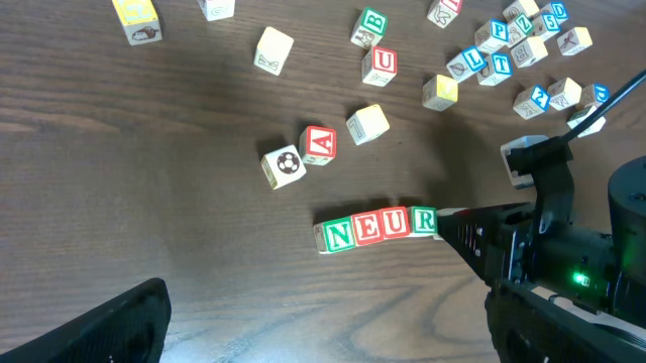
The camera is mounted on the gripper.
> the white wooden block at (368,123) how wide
Around 4.0 cm.
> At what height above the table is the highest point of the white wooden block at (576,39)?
Around 3.0 cm.
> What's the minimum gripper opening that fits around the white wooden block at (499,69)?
Around 3.8 cm.
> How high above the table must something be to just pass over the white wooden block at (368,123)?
Around 3.1 cm.
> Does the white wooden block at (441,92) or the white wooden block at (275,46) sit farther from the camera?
The white wooden block at (441,92).
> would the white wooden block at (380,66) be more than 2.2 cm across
Yes.
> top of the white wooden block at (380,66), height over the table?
Around 3.0 cm.
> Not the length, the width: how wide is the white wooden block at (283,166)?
Around 3.6 cm.
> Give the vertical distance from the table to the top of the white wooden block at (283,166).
Around 3.0 cm.
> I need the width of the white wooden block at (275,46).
Around 3.1 cm.
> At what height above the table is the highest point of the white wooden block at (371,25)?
Around 3.0 cm.
